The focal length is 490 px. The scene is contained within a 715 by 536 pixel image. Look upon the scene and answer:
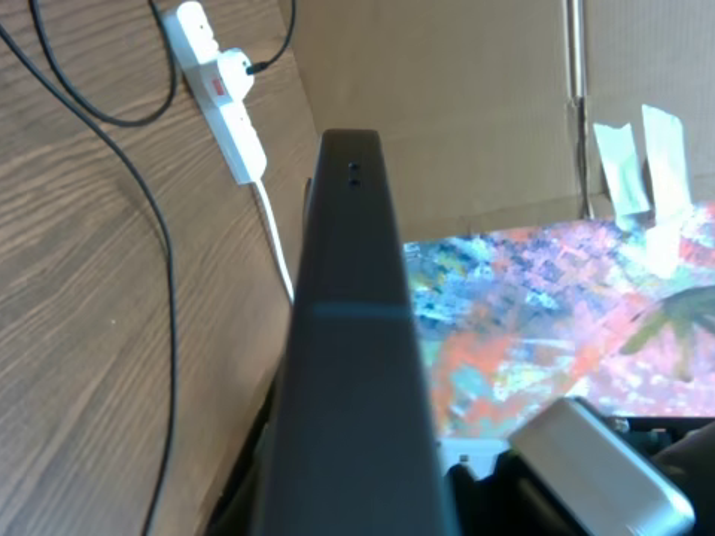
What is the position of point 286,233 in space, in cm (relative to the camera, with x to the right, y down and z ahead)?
(-10.6, -5.2, 71.5)

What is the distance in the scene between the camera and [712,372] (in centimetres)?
104.3

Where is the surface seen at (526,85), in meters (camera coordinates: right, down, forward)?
(0.271, -0.295, 0.807)

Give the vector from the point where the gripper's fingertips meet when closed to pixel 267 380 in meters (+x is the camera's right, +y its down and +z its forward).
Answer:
(-0.105, 0.109, 0.512)

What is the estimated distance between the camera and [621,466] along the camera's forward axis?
139mm

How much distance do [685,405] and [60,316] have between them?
1.222 meters

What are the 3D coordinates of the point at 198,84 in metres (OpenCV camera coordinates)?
(-0.174, -0.201, 0.514)

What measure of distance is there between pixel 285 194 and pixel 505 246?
1.558ft

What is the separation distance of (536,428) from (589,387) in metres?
1.092

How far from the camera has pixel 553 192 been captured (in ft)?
2.900

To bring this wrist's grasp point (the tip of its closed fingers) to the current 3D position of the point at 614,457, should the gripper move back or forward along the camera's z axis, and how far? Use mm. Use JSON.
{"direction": "forward", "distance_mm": 46}

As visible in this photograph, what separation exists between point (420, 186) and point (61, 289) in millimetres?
694

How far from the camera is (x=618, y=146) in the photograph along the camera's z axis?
2.723ft

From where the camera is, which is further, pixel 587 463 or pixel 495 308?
pixel 495 308

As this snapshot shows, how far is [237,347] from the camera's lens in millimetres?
547

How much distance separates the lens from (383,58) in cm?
82.0

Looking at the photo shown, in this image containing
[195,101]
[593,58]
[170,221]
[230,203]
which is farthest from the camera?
[593,58]

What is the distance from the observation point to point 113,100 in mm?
406

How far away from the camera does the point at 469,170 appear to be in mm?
888

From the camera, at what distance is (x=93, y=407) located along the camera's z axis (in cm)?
34.6

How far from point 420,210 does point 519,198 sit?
0.576 ft

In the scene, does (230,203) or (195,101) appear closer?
(195,101)

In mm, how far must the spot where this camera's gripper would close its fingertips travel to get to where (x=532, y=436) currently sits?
87

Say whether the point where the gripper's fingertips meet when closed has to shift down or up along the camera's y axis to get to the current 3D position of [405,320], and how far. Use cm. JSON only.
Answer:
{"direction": "up", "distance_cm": 2.6}

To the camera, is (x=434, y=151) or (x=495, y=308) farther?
(x=495, y=308)

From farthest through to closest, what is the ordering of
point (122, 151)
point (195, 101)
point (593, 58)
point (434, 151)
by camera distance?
point (434, 151) → point (593, 58) → point (195, 101) → point (122, 151)

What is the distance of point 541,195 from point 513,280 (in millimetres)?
199
